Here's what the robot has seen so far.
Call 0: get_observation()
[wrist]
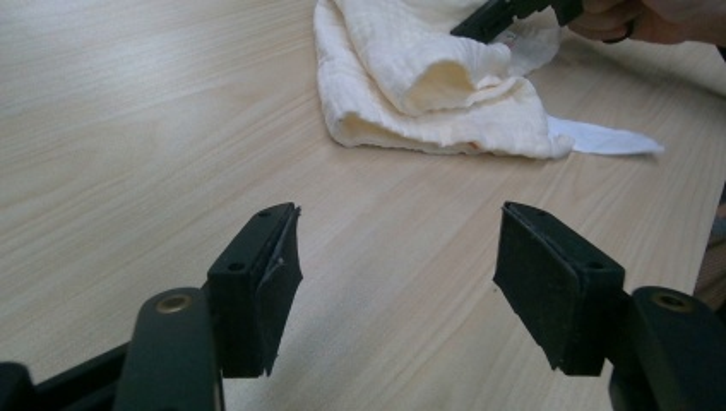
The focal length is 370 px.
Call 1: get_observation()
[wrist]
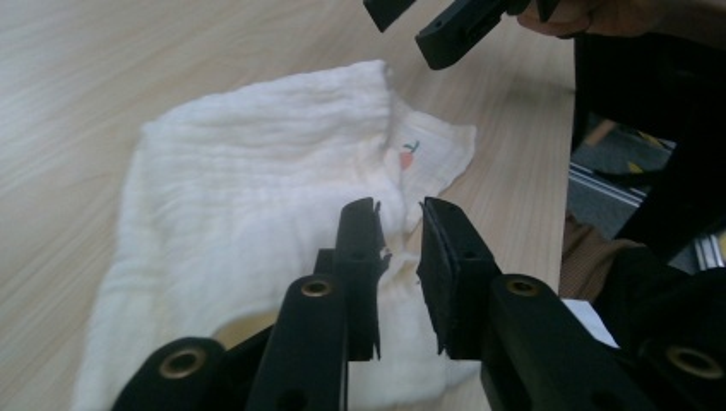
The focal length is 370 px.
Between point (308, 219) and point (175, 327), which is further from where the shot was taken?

Point (308, 219).

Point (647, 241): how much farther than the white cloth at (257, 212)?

~0.248 metres.

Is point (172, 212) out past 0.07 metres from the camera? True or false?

True.

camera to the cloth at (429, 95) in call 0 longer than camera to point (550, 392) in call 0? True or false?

True.

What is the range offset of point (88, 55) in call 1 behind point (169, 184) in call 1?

~0.067 metres.

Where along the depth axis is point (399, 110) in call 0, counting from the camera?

~0.216 metres.

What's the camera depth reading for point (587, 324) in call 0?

~0.069 metres.

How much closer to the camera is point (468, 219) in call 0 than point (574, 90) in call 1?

0.139 metres.

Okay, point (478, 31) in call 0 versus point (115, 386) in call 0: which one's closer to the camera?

Point (115, 386) in call 0.

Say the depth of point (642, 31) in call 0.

~0.285 metres.

